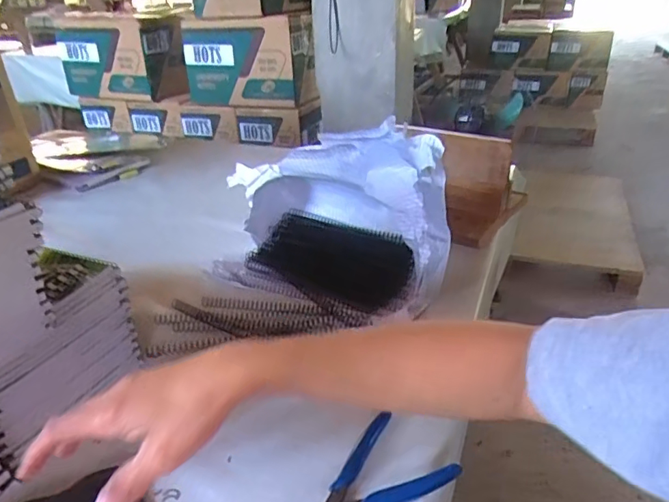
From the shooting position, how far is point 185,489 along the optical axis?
0.409 meters

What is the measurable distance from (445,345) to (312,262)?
0.338 meters

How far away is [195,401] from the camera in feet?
0.997

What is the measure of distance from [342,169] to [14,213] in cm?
36.2

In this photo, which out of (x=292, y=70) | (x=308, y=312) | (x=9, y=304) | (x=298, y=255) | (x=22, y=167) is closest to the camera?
(x=9, y=304)

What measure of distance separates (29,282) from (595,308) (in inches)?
79.49

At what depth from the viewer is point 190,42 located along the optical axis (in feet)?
5.674

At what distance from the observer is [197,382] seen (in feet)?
1.014

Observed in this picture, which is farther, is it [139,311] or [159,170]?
[159,170]

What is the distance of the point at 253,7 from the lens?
159.8 cm

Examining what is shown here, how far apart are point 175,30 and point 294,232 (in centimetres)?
137.6

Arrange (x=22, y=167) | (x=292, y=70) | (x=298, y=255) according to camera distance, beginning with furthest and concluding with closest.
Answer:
(x=292, y=70), (x=22, y=167), (x=298, y=255)

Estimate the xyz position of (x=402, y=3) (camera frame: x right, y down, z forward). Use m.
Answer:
(0.212, -0.774, 1.619)

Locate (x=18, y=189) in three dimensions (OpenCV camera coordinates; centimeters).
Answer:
(-62.0, -12.1, 100.8)

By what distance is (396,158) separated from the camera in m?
0.587

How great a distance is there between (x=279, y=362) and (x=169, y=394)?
68 mm

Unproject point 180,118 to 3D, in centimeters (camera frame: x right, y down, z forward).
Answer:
(-56.8, -48.6, 189.5)

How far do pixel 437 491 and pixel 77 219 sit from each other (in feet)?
2.548

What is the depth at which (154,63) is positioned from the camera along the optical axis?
1.821 metres

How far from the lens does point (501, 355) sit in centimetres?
33.5

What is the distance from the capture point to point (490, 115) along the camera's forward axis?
5.787 feet

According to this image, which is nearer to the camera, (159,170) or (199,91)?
(159,170)

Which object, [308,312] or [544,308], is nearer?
[308,312]
